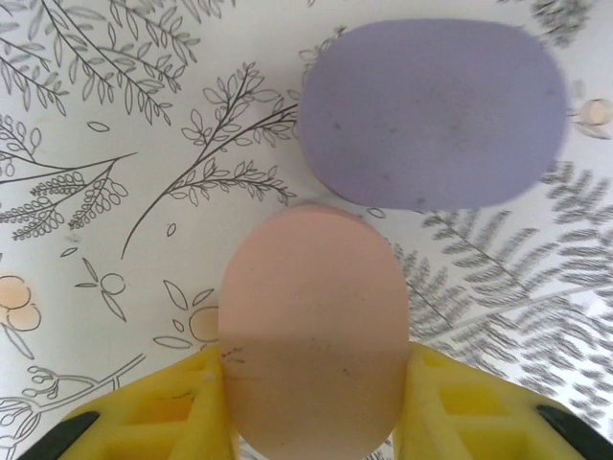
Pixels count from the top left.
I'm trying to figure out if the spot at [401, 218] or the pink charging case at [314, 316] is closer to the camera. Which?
the pink charging case at [314, 316]
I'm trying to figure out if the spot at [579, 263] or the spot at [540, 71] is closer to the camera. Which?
the spot at [540, 71]
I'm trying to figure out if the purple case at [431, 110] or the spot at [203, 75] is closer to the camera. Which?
the purple case at [431, 110]
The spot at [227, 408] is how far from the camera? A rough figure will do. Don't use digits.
seventy-nine millimetres
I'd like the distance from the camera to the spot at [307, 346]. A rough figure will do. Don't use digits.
seventy-eight millimetres
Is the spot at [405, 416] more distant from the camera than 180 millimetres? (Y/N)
N
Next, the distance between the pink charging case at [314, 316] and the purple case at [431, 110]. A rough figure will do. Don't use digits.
forty-nine millimetres
